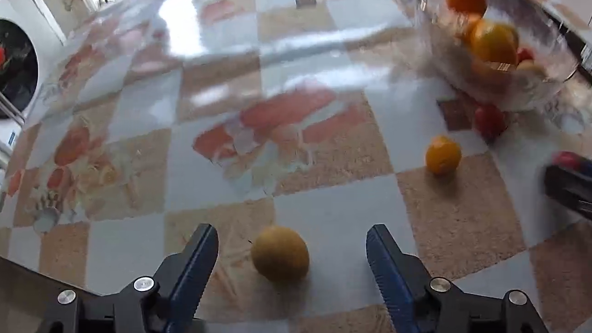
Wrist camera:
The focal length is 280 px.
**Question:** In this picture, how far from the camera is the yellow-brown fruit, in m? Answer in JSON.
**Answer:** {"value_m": 0.112}

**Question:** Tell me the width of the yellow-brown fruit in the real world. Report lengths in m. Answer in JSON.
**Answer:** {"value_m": 0.025}

